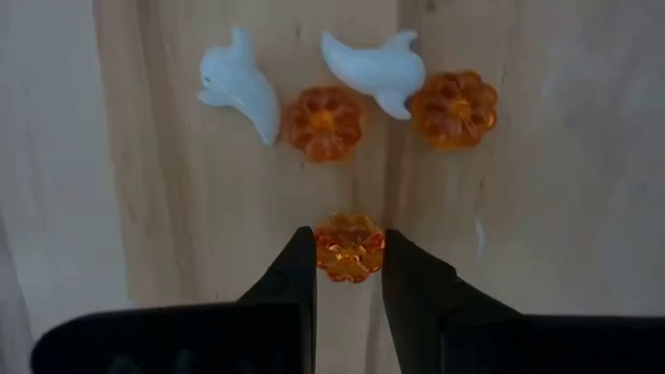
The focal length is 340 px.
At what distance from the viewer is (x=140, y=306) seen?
13.1 centimetres

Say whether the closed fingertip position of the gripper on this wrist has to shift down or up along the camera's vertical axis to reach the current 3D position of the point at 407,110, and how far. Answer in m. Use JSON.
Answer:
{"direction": "up", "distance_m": 0.042}

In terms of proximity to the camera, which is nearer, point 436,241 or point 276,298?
point 276,298

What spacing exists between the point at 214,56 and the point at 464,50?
7.5 centimetres

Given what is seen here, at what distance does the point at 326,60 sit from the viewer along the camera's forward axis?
0.10m

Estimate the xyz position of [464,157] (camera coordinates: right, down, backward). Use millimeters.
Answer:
(43, -11, -111)

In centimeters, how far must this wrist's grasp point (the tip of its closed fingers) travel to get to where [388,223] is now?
1.4

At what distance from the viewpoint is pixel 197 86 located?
0.356 ft

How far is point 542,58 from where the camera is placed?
0.10m

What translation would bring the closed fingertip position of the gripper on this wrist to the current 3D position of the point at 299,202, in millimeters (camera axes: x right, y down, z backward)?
(-22, -15, -8)

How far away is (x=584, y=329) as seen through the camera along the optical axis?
0.125ft

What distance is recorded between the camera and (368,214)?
0.12 metres

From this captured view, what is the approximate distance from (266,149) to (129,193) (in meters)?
0.05

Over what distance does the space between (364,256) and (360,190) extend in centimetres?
2.3

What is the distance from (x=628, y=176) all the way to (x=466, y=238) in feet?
0.18

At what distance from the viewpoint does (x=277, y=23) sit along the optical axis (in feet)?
0.34

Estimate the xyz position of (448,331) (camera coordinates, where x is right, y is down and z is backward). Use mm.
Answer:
(22, 27, -64)

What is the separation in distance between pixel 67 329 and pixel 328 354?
11.4 cm

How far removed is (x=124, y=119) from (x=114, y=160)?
15 mm

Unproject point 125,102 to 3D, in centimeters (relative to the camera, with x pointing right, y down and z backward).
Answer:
(-7.0, -2.9, -11.1)

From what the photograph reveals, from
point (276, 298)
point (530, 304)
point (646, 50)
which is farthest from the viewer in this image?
point (530, 304)

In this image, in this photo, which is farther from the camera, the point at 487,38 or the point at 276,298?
the point at 487,38

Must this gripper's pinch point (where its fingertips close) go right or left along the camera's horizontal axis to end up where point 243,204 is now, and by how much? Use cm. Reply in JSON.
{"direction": "left", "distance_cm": 4.2}

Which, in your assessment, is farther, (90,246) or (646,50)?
(90,246)

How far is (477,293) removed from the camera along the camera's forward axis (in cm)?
6.8

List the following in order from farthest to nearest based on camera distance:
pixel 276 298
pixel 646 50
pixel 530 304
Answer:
pixel 530 304
pixel 646 50
pixel 276 298

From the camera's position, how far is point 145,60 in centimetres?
10.7
